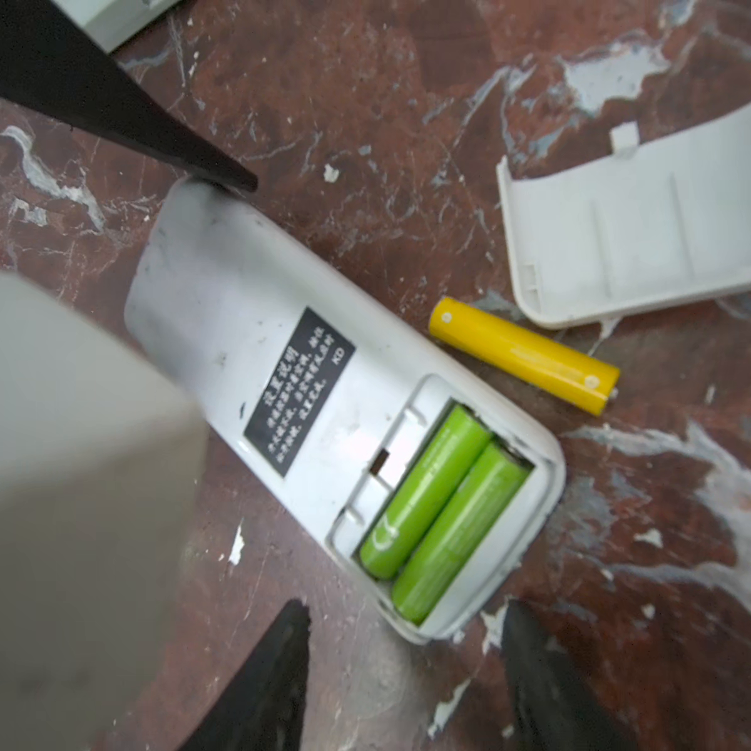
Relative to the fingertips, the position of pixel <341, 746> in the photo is lower.
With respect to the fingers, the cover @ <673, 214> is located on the right.
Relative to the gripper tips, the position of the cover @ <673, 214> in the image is higher.
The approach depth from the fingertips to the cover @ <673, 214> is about 0.033 meters.
